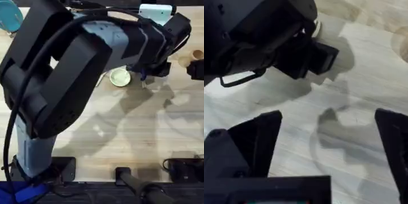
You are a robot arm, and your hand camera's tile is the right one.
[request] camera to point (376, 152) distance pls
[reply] 0.386 m
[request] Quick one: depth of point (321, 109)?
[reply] 0.407 m
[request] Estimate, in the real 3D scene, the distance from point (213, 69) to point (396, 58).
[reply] 0.315 m
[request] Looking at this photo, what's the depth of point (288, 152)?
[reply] 0.422 m
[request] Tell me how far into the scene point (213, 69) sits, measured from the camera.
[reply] 0.199 m
